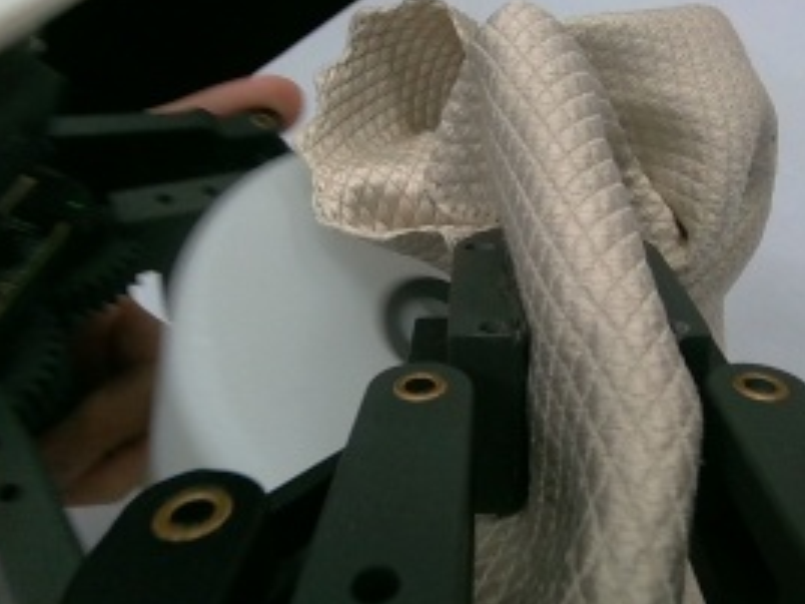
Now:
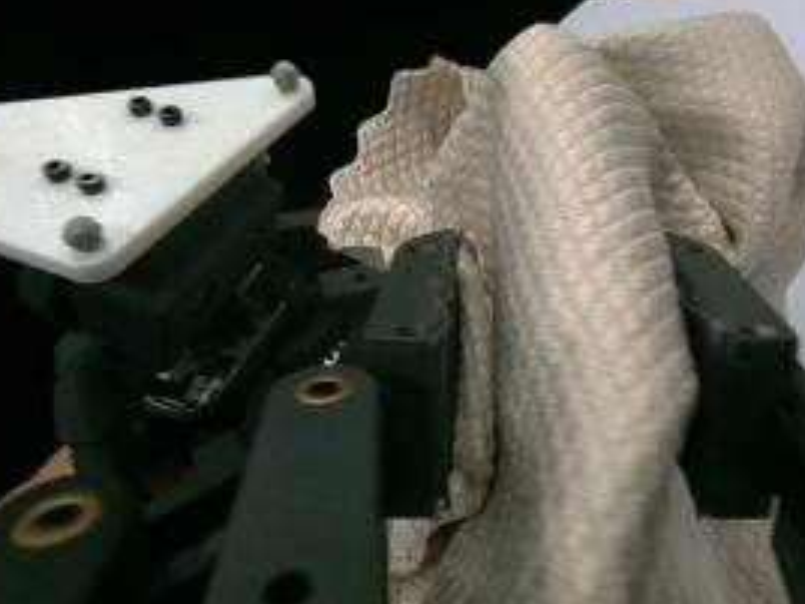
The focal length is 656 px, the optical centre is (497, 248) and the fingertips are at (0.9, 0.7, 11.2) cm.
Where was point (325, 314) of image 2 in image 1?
[120, 241]
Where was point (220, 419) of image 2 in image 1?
out of view
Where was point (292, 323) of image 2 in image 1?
[77, 250]
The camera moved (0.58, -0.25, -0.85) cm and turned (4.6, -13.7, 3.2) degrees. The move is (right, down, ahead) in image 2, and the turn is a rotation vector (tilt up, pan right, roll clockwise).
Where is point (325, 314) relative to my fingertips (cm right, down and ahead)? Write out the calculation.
Match in image 1: (120, 241)
Lens distortion: too large to triangulate
Depth by eye ≈ 16.7 cm
Right of the camera = (x − centre x) × depth / focal length = (325 − 497) × 16.7 / 656 = -4.4 cm
Down from the camera = (y − centre y) × depth / focal length = (314 − 248) × 16.7 / 656 = 1.7 cm
Offset = (right, down, depth) − fingertips = (-4.4, 1.7, 16.7) − (0.9, 0.7, 11.2) = (-5.3, 1.0, 5.5) cm
If I closed now, would that point be between the fingertips? no
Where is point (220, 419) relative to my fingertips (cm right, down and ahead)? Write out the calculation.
Match in image 1: out of view, so can't triangulate
Depth by eye ≈ 14.7 cm
Right of the camera = (x − centre x) × depth / focal length = (220 − 497) × 14.7 / 656 = -6.2 cm
Down from the camera = (y − centre y) × depth / focal length = (419 − 248) × 14.7 / 656 = 3.8 cm
Offset = (right, down, depth) − fingertips = (-6.2, 3.8, 14.7) − (0.9, 0.7, 11.2) = (-7.1, 3.1, 3.5) cm
If I closed now, would that point be between the fingertips? no
